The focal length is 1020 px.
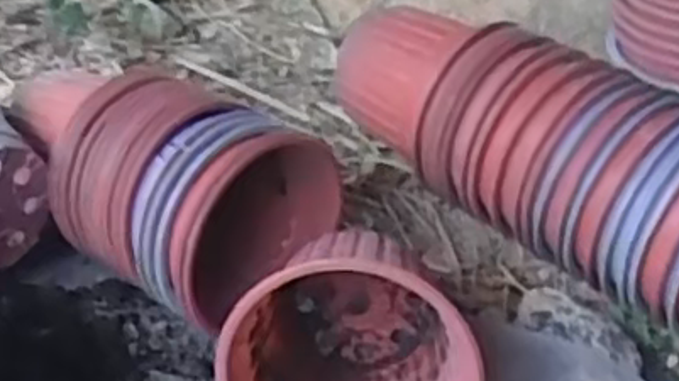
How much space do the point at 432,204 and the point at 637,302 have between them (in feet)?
0.755

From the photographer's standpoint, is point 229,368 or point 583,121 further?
point 583,121

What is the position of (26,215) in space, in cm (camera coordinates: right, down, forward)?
(-27.0, 2.1, 86.2)

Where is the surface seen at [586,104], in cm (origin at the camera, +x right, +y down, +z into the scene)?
(20.5, -7.1, 88.8)

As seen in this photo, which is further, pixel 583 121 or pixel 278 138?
pixel 583 121

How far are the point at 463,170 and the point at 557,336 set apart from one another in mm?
188

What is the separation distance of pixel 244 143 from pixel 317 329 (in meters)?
0.170

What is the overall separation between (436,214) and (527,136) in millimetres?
145

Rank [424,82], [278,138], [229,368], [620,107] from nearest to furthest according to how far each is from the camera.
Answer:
[229,368] → [278,138] → [620,107] → [424,82]

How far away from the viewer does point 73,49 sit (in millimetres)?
1236

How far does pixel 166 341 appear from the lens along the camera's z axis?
821 mm

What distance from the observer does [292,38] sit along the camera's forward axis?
1.285 metres

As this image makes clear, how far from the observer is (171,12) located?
4.401ft

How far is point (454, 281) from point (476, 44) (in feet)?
0.699

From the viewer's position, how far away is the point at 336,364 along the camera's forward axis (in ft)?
2.781

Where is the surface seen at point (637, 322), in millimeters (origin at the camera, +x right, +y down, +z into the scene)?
(251, 113, 893)

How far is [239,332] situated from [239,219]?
19.7 centimetres

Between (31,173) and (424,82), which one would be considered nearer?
(31,173)

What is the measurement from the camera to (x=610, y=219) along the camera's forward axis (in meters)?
0.863

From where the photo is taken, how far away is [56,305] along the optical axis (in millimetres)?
812

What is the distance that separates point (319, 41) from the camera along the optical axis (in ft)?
4.137

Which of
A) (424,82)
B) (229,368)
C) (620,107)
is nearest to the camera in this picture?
(229,368)

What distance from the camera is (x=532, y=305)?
34.51 inches
